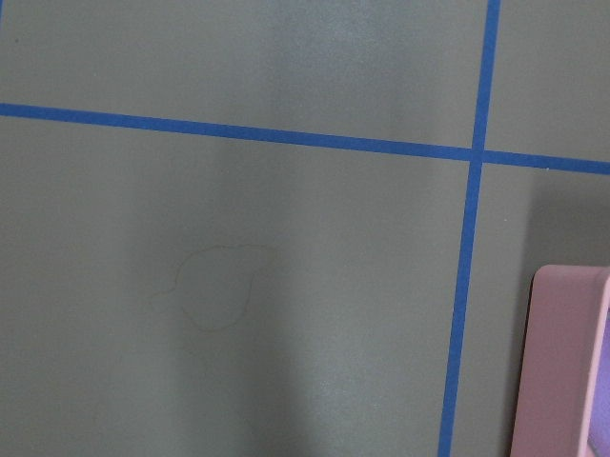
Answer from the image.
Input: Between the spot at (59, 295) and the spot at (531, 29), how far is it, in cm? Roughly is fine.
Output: 43 cm
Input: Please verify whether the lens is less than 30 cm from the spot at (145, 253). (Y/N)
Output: N
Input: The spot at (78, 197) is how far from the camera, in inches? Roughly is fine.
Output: 14 in
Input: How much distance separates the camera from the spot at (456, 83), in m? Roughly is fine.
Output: 0.35 m
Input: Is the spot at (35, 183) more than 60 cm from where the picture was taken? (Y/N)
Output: N
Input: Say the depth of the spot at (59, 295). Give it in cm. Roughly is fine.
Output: 36 cm
